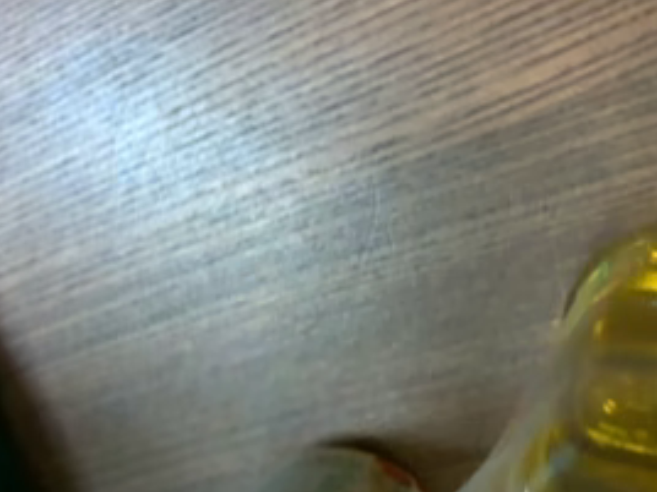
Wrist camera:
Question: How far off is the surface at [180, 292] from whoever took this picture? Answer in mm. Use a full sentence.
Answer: The surface at [180, 292] has a depth from the camera of 245 millimetres.

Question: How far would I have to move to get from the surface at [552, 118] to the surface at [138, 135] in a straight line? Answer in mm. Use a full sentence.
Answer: In the real scene, the surface at [552, 118] and the surface at [138, 135] are separated by 117 millimetres, point to point.

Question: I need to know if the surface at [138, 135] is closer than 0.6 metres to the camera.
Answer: yes

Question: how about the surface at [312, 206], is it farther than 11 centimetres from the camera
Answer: yes

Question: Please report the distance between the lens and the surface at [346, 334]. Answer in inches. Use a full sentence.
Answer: The distance from the camera to the surface at [346, 334] is 8.8 inches.

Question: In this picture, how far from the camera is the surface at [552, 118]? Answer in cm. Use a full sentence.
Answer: Relative to the camera, the surface at [552, 118] sits at a depth of 18.7 centimetres.

